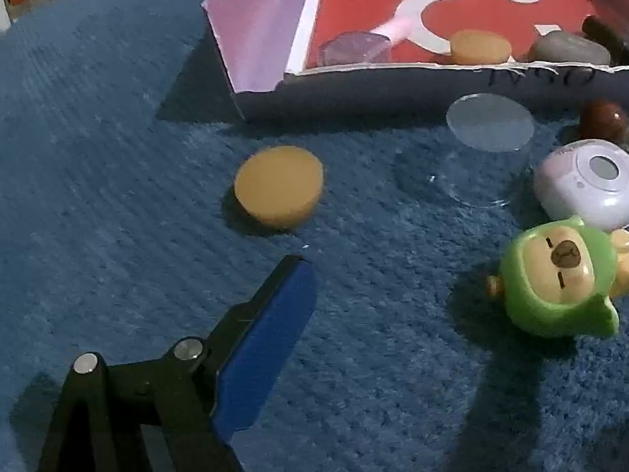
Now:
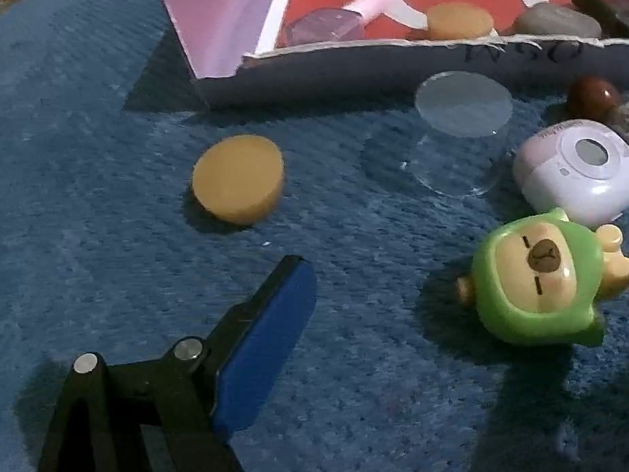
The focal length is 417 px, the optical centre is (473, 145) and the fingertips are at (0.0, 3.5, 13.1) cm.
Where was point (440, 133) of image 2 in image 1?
[468, 148]
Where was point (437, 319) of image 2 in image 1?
[467, 316]
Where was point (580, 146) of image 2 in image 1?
[594, 163]
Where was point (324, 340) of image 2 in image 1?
[361, 334]
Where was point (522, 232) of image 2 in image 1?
[545, 235]
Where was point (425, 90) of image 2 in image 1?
[455, 109]
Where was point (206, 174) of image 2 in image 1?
[248, 181]
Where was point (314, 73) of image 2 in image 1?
[346, 91]
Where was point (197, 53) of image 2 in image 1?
[233, 68]
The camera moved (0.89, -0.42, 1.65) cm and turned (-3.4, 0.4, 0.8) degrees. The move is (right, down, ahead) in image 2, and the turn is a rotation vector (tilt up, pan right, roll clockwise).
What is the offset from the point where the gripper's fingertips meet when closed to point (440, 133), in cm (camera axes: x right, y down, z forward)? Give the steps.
In image 1: (468, 148)
Lens distortion: small
Without the rotation = (468, 148) rotated by (3.4, -0.4, -0.8) degrees = (465, 123)
Parallax in x = 465 - 440 = 25 px
Pixels from centre = 465 - 473 = -8 px
Depth = (focal length × move right - pixels from centre × move ahead) / parallax = (417 × 0.89 - (-8) × 1.65) / 25 = (371.13 - (-13.2)) / 25 = 384.33 / 25 = 15.4 cm
Right of the camera = (x - centre x) × depth / focal length = (440 - 473) × 15.4 / 417 = -1.2 cm
Down from the camera = (y - centre y) × depth / focal length = (133 - 145) × 15.4 / 417 = -0.4 cm
From the fingertips = (right, down, depth) - fingertips = (-1.2, -0.4, 15.4) - (0.0, 3.5, 13.1) = (-1.2, -3.9, 2.3) cm
Is that point where the fingertips would close? no
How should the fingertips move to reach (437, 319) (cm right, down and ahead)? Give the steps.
In image 1: (467, 316)
Lens distortion: small
Without the rotation = (467, 316) rotated by (3.4, -0.4, -0.8) degrees = (466, 288)
Parallax in y = 288 - 319 = -31 px
Pixels from centre = 288 - 145 = 143 px
Depth = (focal length × move down - pixels from centre × move ahead) / parallax = (417 × (-0.42) - 143 × 1.65) / (-31) = (-175.14 - 235.95) / (-31) = -411.09 / (-31) = 13.3 cm
Right of the camera ≈ -1.2 cm
Down from the camera ≈ 5.9 cm
From the fingertips = (right, down, depth) - fingertips = (-1.2, 5.9, 13.3) - (0.0, 3.5, 13.1) = (-1.2, 2.4, 0.2) cm
Is that point where the fingertips would close? no
